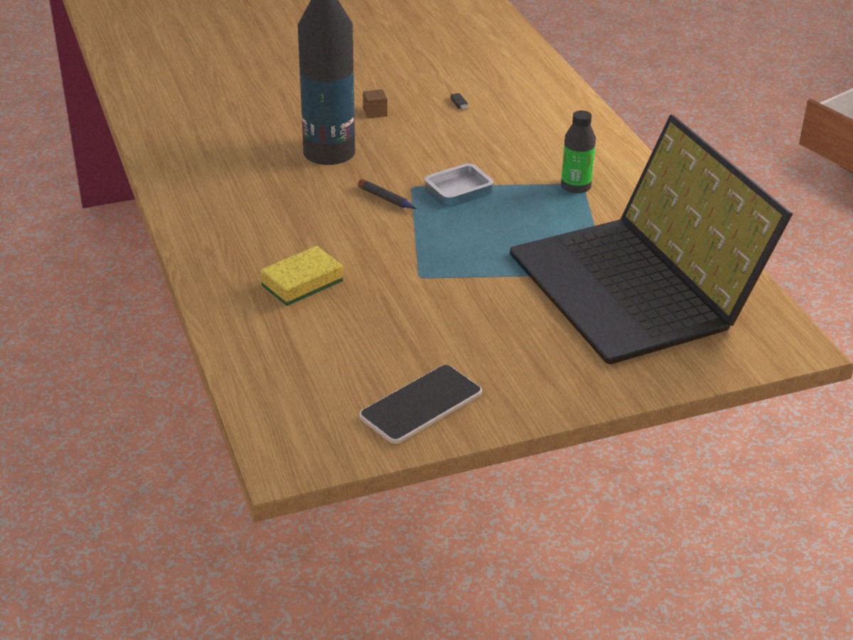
Straight-line distance, the bottle at (578, 154) to the point at (290, 272), in centimetres? Spell it out.
Fifty-two centimetres.
I want to know how far the marker at (384, 194) is from the camera. Answer in centimetres. Spell it out.
Two hundred twenty-seven centimetres.
Compared with the point at (295, 27), is the bottle at (578, 154) closer to the camera? (yes/no)
Yes.
What's the as-the-crow-flies distance from the cube at (374, 103) to the marker at (384, 194), in centimetres? Spell it out.
Twenty-eight centimetres.
Estimate the extra distance from the camera to the cube at (374, 103) compared with the laptop at (663, 253). Answer in centimetres. Spell it out.
Thirty-four centimetres.
Say whether the point at (766, 172) is located less than 200 centimetres from the camera that shot this. (yes/no)
No.
How far is the point at (703, 311) to the laptop at (663, 253), in centimetres? Spell it out.
Fourteen centimetres.
